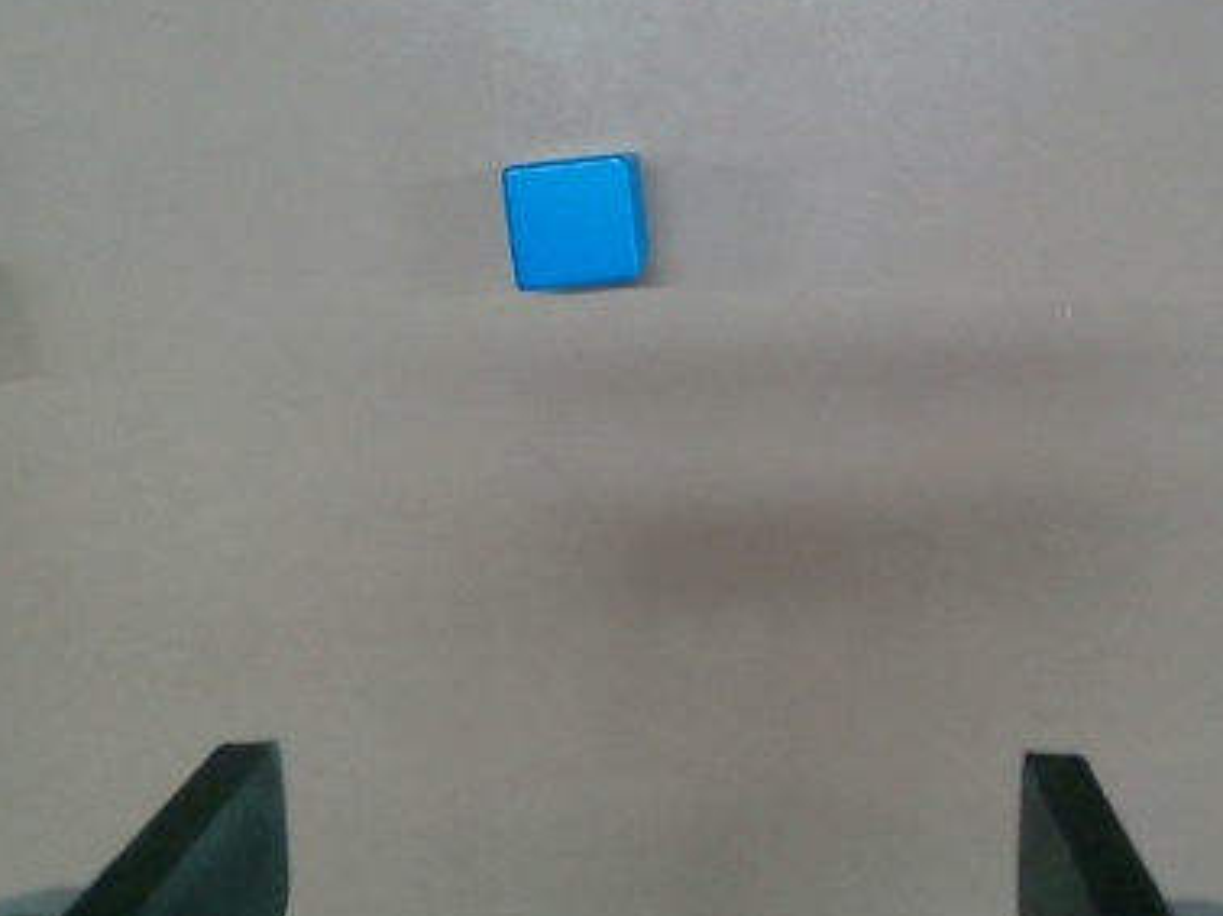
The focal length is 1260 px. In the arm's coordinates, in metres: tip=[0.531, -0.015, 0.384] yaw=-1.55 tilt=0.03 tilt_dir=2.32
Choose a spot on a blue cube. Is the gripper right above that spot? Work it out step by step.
Blue cube: pixel (577, 212)
Going straight down, the gripper lands at: (733, 337)
Error right in the image ≈ -0.060 m
Error up in the image ≈ 0.057 m
Image right, in the arm's axes = (cos(yaw), sin(yaw)) = (cos(-1.55), sin(-1.55)) = (0.021, -1.000)
Image up, in the arm's axes = (-sin(yaw), cos(yaw)) = (1.000, 0.021)
Move = error right × image right + error up × image up = -0.060 × (0.021, -1.000) + 0.057 × (1.000, 0.021) = (0.056, 0.061) m
New position = tip + move = (0.531, -0.015) + (0.056, 0.061) = (0.587, 0.046) m
Distance to move = √(0.056² + 0.061²) = 0.083 m
Lined up (within 0.02 m)? 0.083 ≥ 0.02, so no
